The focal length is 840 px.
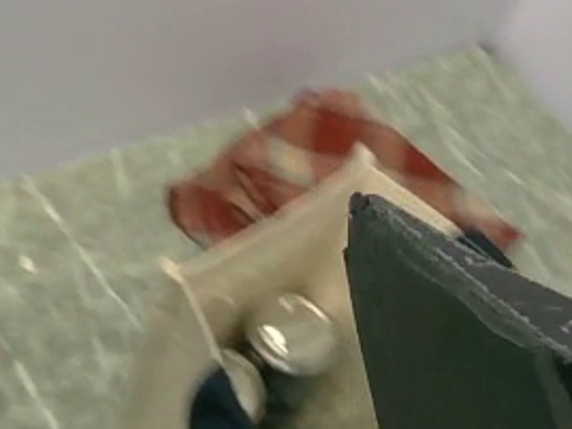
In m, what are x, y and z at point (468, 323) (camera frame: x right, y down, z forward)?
(0.020, 0.012, 0.099)

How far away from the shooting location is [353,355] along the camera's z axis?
1.866ft

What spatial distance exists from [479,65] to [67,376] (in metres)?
0.61

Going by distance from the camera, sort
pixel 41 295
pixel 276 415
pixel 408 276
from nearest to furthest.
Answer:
pixel 408 276
pixel 276 415
pixel 41 295

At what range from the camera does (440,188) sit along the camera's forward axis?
822 millimetres

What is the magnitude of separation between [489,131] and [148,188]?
38.6 cm

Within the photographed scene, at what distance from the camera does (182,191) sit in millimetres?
740

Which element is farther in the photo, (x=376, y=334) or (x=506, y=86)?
(x=506, y=86)

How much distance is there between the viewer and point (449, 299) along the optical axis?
0.343 feet

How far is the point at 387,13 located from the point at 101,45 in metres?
0.33

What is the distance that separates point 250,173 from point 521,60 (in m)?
0.43

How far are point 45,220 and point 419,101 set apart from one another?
435 millimetres

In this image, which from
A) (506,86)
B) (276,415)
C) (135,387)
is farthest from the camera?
(506,86)

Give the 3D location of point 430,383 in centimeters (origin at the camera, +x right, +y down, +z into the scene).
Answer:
(1.8, 2.1, 11.3)

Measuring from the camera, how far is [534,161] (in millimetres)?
922

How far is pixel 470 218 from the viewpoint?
80.1cm

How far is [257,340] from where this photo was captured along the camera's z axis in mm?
527

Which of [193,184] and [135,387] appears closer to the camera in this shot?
[135,387]

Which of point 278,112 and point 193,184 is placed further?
point 278,112

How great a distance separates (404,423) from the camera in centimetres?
12.3

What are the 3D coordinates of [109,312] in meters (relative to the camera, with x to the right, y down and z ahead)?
(-0.142, 0.079, 0.675)

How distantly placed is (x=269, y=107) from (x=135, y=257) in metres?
0.24

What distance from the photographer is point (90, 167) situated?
0.76 meters
